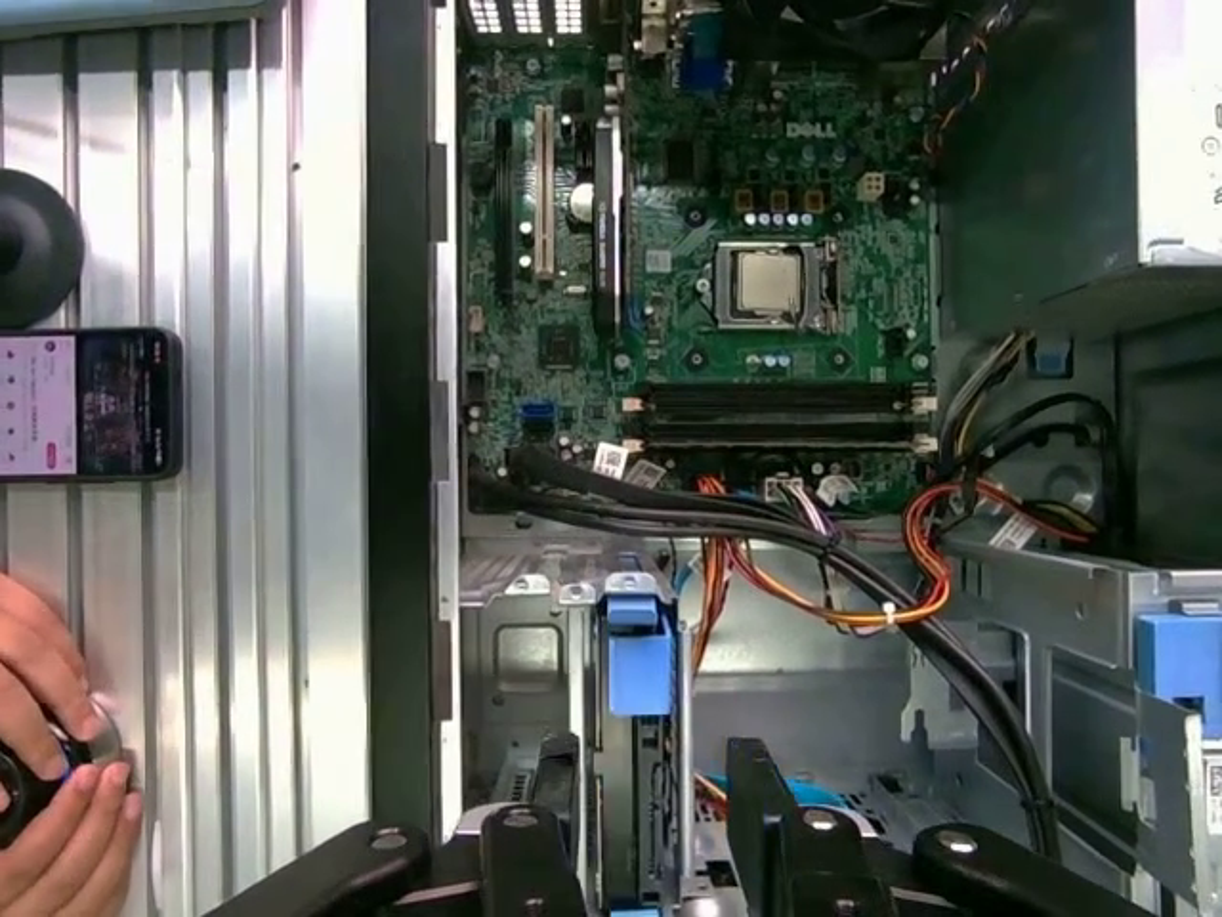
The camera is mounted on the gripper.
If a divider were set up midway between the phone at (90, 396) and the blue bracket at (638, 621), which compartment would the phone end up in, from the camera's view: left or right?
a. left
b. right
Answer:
a
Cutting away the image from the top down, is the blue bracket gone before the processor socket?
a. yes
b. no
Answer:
b
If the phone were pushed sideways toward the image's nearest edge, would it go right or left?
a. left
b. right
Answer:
a
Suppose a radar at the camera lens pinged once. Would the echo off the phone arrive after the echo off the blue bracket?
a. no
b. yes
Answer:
b
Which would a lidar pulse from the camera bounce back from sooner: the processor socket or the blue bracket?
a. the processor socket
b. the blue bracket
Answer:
b
